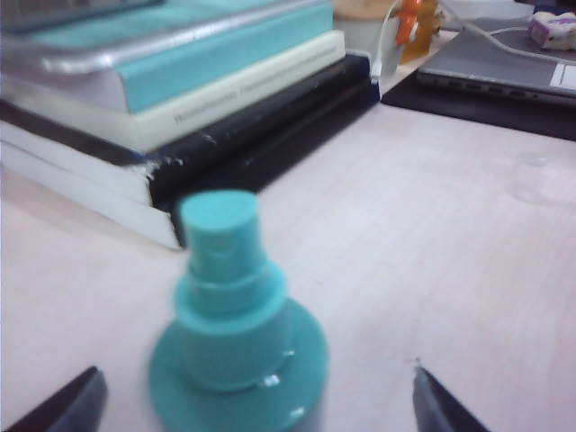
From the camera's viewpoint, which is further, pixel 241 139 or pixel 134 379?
pixel 241 139

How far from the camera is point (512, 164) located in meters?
0.316

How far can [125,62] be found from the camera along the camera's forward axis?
22.6 centimetres

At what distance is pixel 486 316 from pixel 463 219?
0.080 m

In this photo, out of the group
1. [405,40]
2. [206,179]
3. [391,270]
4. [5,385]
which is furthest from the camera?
[405,40]

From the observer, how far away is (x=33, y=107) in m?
0.264

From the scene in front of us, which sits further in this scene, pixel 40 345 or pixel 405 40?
pixel 405 40

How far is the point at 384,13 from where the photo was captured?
1.364ft

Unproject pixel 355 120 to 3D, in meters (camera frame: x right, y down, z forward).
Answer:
(0.058, -0.093, 0.391)

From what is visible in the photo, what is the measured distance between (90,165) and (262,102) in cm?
12.9

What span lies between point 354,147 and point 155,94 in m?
0.169

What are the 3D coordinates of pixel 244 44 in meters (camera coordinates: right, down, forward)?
(-0.037, -0.126, 0.299)

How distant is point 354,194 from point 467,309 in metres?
0.114

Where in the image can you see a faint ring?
(533, 178)

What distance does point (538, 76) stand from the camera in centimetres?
40.1

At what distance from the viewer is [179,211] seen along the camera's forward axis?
0.234 m

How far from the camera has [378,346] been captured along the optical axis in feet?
0.606

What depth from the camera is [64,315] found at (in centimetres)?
20.3
